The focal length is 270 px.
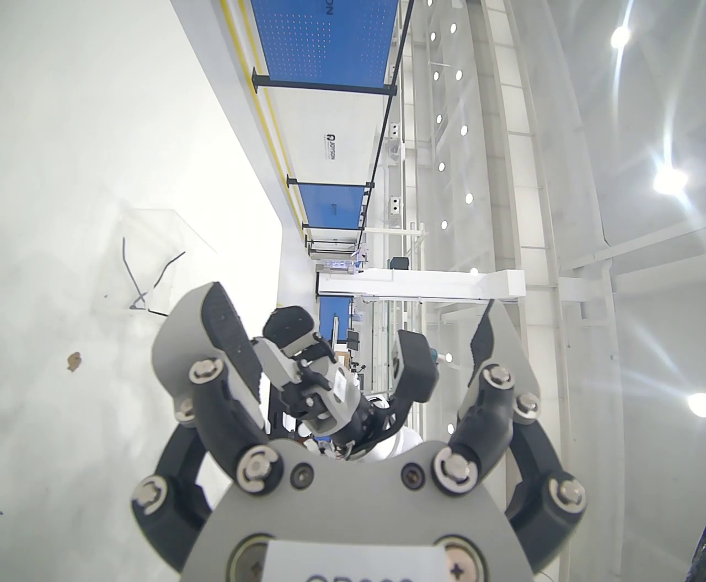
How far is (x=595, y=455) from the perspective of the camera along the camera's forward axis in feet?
10.871

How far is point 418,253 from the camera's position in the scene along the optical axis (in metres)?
5.891

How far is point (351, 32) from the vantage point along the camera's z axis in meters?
1.634

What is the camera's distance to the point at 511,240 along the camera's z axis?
451.5 cm

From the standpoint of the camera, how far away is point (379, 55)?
1.765 m

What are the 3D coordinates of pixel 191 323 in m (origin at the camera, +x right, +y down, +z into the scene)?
(-0.054, 0.010, 0.083)

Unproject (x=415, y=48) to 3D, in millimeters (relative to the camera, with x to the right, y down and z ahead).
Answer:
(1311, -5777, 5974)

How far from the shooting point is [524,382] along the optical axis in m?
0.085

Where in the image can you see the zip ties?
(136, 284)

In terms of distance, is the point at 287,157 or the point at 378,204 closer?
the point at 287,157

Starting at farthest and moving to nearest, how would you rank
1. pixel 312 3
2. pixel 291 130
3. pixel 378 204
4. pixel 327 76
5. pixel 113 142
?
pixel 378 204 → pixel 291 130 → pixel 327 76 → pixel 312 3 → pixel 113 142

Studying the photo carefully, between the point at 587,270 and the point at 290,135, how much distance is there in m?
4.271

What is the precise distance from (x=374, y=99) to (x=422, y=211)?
3919 millimetres

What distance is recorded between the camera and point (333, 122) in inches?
93.67

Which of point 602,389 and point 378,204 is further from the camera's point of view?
point 378,204

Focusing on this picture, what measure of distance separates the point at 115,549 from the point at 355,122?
2.797 m

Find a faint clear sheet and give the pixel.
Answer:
[166,232]

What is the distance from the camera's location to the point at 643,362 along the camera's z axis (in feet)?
9.357

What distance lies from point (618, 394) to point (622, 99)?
146.49 inches
